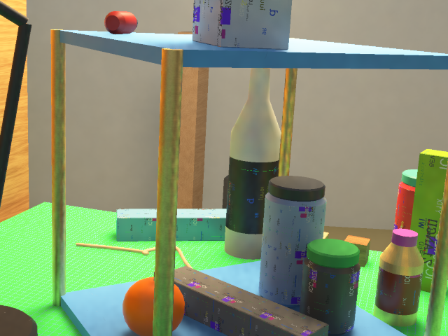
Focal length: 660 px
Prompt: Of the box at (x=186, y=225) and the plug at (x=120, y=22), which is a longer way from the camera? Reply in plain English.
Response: Of the two, the box at (x=186, y=225) and the plug at (x=120, y=22), the farther is the box.

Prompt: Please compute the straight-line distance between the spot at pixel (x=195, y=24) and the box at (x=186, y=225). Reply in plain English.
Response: The distance from the spot at pixel (x=195, y=24) to the box at (x=186, y=225) is 48.1 cm.

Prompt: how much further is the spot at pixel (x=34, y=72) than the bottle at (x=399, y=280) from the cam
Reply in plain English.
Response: The depth of the spot at pixel (x=34, y=72) exceeds that of the bottle at (x=399, y=280) by 326.7 cm.

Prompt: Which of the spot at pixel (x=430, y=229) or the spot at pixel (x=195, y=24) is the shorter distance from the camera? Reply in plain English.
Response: The spot at pixel (x=430, y=229) and the spot at pixel (x=195, y=24) differ in depth, and the closer of them is the spot at pixel (x=195, y=24).

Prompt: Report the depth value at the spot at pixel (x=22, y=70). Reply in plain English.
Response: Looking through the camera, the spot at pixel (x=22, y=70) is about 65.0 cm away.

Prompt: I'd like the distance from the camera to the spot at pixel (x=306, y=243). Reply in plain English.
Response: The spot at pixel (x=306, y=243) has a depth from the camera of 78.0 cm.

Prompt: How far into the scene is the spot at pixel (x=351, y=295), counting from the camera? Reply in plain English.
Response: Measured from the camera, the spot at pixel (x=351, y=295) is 72.5 cm away.

